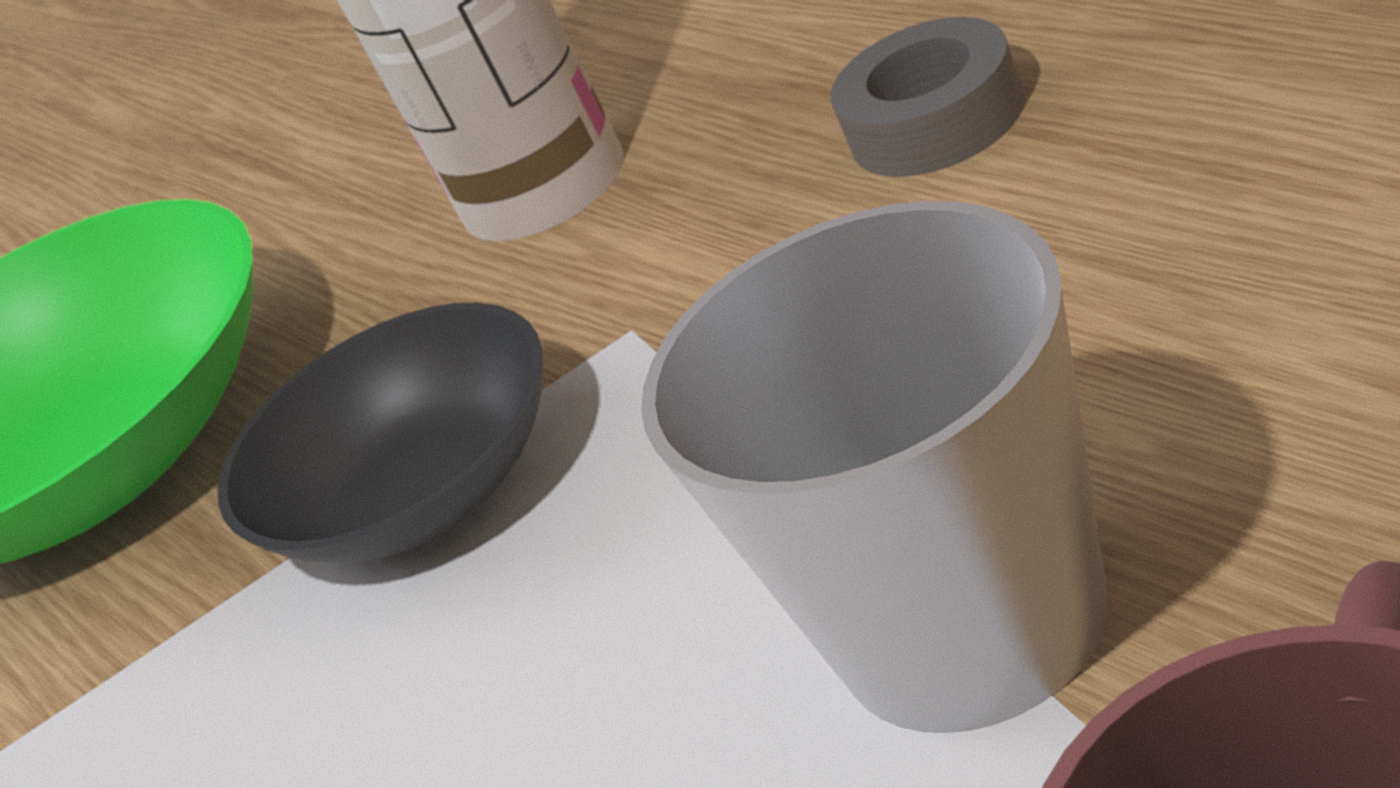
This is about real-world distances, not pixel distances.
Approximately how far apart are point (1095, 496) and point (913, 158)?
0.521 ft

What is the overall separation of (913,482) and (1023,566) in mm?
39

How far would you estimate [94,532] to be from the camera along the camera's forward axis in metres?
0.604

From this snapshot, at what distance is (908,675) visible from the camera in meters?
0.396

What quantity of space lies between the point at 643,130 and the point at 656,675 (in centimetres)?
25.8

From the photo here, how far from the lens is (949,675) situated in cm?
39.4

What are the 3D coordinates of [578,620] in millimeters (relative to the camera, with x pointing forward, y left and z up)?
(484, 30, -55)

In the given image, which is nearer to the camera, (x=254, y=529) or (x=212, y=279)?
(x=254, y=529)

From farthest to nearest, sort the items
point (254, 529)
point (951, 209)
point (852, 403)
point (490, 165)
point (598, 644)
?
point (490, 165) → point (254, 529) → point (598, 644) → point (852, 403) → point (951, 209)

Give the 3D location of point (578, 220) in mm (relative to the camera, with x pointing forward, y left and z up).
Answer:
(636, 39, 55)

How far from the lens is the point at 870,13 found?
2.186 feet

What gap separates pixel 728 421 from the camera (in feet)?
1.368

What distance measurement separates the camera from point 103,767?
513 millimetres

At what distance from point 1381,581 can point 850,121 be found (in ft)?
1.001

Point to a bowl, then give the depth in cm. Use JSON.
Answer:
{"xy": [386, 436], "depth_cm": 57.2}

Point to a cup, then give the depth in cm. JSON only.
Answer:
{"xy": [932, 530], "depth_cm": 36.3}

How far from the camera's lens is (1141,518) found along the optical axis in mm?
437

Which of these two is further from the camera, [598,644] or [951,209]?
[598,644]

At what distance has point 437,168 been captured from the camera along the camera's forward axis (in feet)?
2.092
